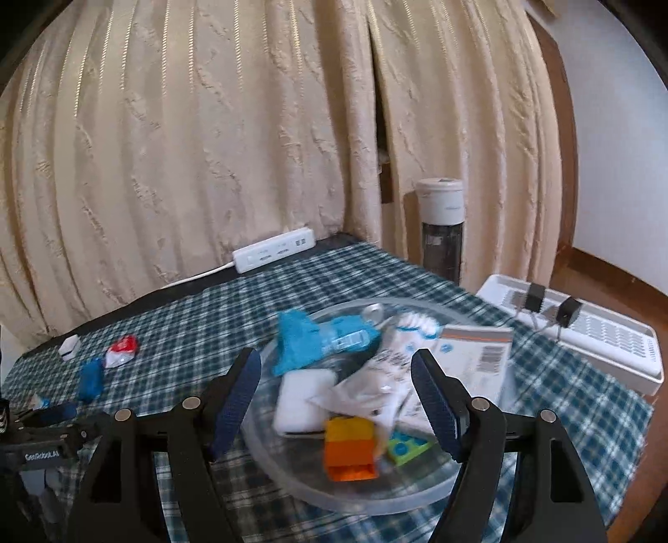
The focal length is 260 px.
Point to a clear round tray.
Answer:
(292, 476)

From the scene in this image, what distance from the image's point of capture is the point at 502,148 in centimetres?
58.9

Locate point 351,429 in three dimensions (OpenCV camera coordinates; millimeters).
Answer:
(12, 99, 154)

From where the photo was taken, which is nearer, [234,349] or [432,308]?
[432,308]

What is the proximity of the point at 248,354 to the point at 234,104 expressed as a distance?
0.523 meters

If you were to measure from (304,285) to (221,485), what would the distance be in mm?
324

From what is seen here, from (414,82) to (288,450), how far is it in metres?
0.775

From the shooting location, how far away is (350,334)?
22.9cm

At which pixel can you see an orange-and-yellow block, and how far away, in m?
[351,449], 0.140 m

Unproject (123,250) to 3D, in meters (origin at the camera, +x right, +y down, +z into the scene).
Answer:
(-0.458, -0.071, 0.420)

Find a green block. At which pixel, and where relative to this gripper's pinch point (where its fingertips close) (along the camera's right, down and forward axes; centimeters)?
[405,449], offset (4.9, 8.0, 1.8)

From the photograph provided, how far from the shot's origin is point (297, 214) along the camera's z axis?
1.827 feet

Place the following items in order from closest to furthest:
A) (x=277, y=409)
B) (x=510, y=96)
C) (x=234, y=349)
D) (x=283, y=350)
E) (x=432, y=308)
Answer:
1. (x=277, y=409)
2. (x=283, y=350)
3. (x=432, y=308)
4. (x=234, y=349)
5. (x=510, y=96)

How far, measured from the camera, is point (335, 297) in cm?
37.5

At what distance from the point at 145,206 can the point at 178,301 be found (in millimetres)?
211

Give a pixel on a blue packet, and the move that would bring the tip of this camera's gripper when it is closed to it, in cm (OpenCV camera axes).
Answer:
(305, 343), offset (-2.6, 1.6, 9.2)

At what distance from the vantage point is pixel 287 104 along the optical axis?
1.352 feet

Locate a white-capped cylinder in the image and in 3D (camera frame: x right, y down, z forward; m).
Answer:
(443,226), at (0.256, -0.133, 0.556)

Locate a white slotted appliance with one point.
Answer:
(585, 334)

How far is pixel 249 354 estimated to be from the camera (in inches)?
4.06

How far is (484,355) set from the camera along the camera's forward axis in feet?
0.533

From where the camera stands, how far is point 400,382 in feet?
0.539

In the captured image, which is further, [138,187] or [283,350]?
[138,187]
